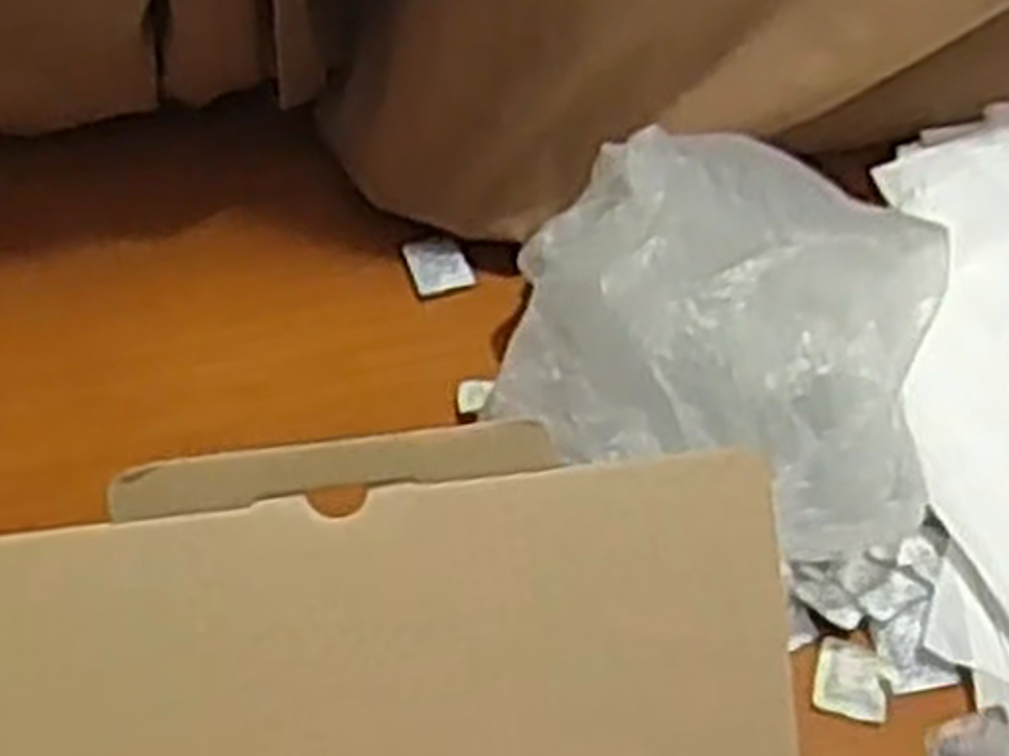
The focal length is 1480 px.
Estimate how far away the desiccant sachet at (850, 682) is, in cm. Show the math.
Edges: (853, 639), (853, 723)
Physical span ≈ 3.7 cm
Span in the image = 723 − 639 = 84 px
Depth = focal length × physical span / span in the image = 1480 × 3.7 / 84 = 65.2 cm
